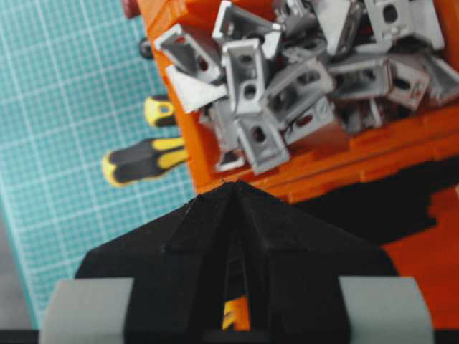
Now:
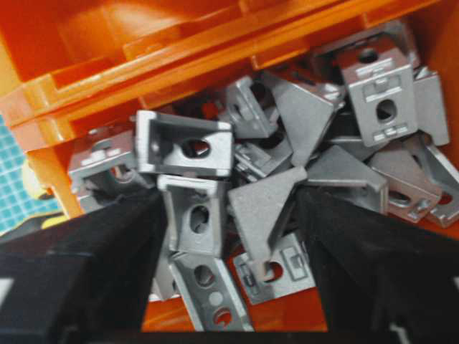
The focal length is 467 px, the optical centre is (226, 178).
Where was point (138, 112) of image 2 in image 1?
[222, 2]
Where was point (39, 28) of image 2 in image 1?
out of view
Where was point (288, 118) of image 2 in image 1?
[322, 18]
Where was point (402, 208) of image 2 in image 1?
[408, 93]
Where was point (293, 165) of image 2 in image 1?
[326, 58]
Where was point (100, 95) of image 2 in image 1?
out of view
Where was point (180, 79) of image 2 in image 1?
out of view
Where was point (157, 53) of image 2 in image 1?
out of view
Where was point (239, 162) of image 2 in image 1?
[289, 54]
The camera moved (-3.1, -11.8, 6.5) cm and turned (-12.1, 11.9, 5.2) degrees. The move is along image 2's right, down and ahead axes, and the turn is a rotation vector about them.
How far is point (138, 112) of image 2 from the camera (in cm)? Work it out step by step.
Same point in image 1: (222, 2)
Lens distortion: small
Without the rotation = (222, 2) rotated by (12.1, -11.9, -5.2) degrees = (93, -124)
Shift in y = -124 − 112 = -236 px
Pixels from centre = -124 − 178 = -302 px
Depth = (focal length × move down − pixels from centre × move ahead) / shift = (467 × (-11.8) − (-302) × 6.5) / (-236) = (-5510.6 − (-1963)) / (-236) = -3547.6 / (-236) = 15.0 cm
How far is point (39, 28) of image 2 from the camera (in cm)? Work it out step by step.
Same point in image 1: out of view, so can't triangulate
Depth by eye ≈ 18.8 cm
